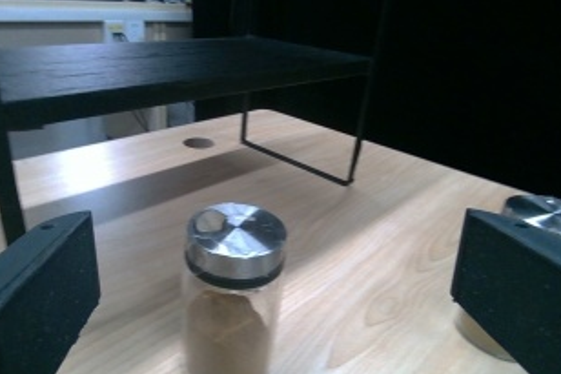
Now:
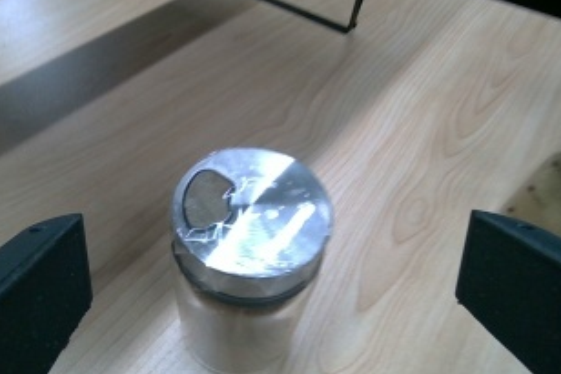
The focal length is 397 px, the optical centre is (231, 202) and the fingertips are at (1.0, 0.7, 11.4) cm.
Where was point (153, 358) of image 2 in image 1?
out of view
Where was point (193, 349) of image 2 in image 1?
[188, 368]
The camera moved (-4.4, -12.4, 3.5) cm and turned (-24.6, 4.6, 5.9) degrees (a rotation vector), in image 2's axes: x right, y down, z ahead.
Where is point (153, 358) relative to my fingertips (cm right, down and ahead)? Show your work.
In image 1: out of view, so can't triangulate
Estimated depth ≈ 26.9 cm
Right of the camera = (x - centre x) × depth / focal length = (153 - 231) × 26.9 / 397 = -5.3 cm
Down from the camera = (y - centre y) × depth / focal length = (358 - 202) × 26.9 / 397 = 10.6 cm
Offset = (right, down, depth) - fingertips = (-5.3, 10.6, 26.9) - (1.0, 0.7, 11.4) = (-6.3, 9.9, 15.5) cm
Between the fingers? no
